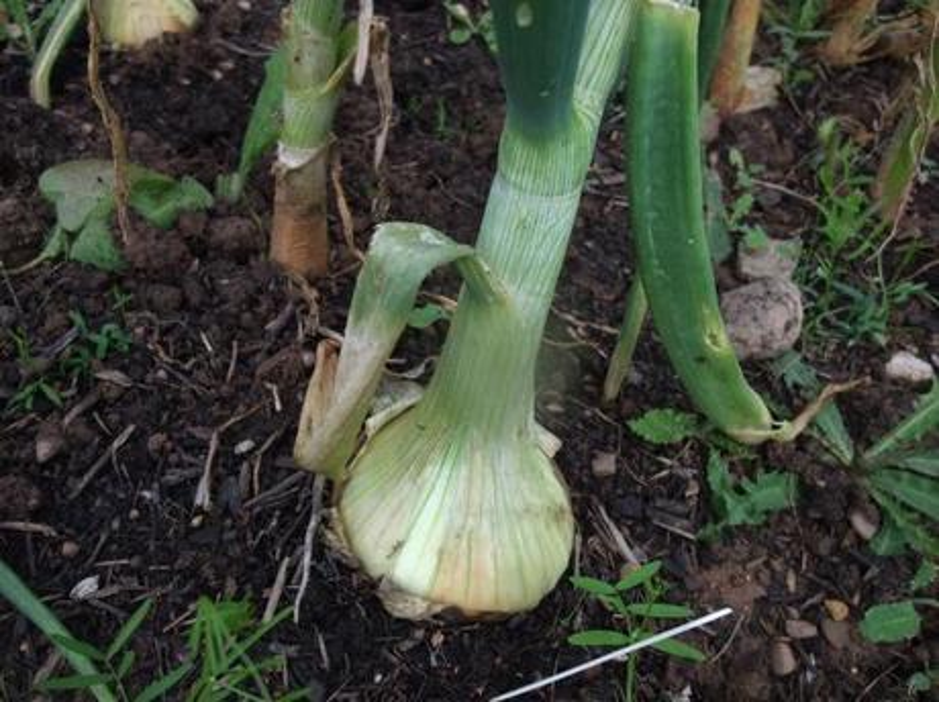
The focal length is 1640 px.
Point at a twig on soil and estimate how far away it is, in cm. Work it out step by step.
Pixel: (309, 541)
Edge pixels: (294, 623), (321, 474)
Size in pixels = sqrt((321 - 294)**2 + (623 - 474)**2) = 151 px
True size ~ 6.0 cm
Depth = focal length * true size / size in pixels = 1640 * 6.0 / 151 = 65.2 cm
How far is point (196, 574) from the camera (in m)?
0.644
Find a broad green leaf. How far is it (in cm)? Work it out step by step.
Pixel: (258, 127)
Edge pixels: (231, 201), (284, 52)
Size in pixels = sqrt((284 - 231)**2 + (201 - 52)**2) = 158 px
True size ~ 6.9 cm
Depth = focal length * true size / size in pixels = 1640 * 6.9 / 158 = 71.6 cm
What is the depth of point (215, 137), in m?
0.776
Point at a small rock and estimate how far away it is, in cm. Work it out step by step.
Pixel: (762, 317)
Edge pixels: (733, 345), (797, 288)
Size in pixels = sqrt((797 - 733)**2 + (345 - 288)**2) = 86 px
True size ~ 3.8 cm
Depth = focal length * true size / size in pixels = 1640 * 3.8 / 86 = 72.5 cm
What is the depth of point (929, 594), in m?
0.689
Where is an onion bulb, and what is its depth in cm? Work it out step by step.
Pixel: (456, 519)
Edge pixels: (346, 484), (570, 552)
Size in pixels = sqrt((570 - 346)**2 + (552 - 484)**2) = 234 px
True size ~ 8.7 cm
Depth = focal length * true size / size in pixels = 1640 * 8.7 / 234 = 61.0 cm
